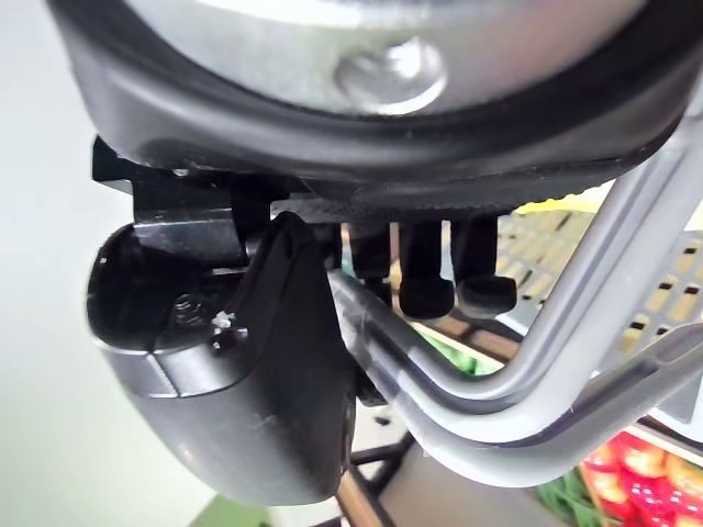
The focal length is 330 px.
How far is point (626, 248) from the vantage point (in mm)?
79

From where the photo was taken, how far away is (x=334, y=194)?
0.063m

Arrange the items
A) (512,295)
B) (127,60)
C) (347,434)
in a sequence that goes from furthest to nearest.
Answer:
(512,295) → (347,434) → (127,60)

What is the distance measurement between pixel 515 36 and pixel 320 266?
5.8 centimetres

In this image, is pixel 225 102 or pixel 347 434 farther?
pixel 347 434

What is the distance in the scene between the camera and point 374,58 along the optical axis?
1.59 inches

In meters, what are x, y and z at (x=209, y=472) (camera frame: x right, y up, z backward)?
(-0.029, -0.040, -0.065)

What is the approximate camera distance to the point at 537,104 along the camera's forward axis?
4.5 centimetres

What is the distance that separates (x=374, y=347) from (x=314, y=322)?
0.115 ft

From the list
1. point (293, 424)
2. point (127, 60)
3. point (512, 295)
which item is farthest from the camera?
point (512, 295)

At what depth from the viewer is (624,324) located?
0.266 feet

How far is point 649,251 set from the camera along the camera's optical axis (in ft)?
0.254

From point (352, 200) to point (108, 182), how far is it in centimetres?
4.7

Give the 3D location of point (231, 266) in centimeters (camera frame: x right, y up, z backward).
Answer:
(-2.4, 0.0, -6.3)

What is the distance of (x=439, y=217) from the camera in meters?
0.106

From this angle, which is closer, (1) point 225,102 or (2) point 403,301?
(1) point 225,102

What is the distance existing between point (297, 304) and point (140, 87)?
4.2cm

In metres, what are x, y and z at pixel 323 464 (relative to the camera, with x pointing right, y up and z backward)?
(-0.008, -0.046, -0.077)

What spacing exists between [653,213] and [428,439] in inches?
3.10

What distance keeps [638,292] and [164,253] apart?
0.342 ft

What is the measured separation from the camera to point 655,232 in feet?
0.253

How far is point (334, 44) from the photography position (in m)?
0.039

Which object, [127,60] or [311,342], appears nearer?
[127,60]
